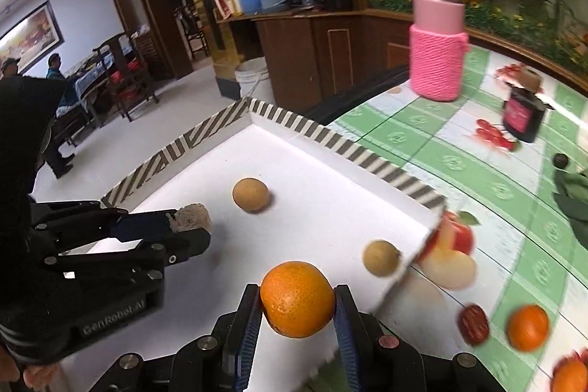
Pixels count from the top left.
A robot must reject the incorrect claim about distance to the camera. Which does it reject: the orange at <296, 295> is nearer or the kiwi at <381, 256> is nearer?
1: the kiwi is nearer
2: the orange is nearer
1
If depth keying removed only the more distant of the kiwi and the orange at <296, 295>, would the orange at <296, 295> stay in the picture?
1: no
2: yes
2
